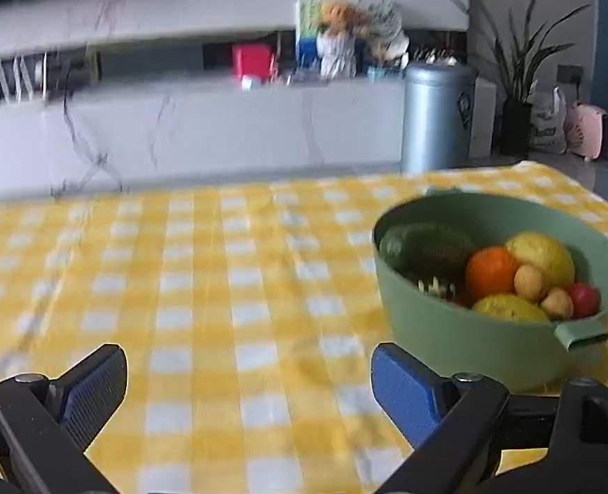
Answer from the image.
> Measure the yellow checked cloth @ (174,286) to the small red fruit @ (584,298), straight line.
The distance is about 33.7 cm.
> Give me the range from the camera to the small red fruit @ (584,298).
Roughly 34.3 cm from the viewpoint.
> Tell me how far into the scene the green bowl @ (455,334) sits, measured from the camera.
28.9 cm from the camera.
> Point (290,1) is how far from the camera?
That's 184.4 cm.
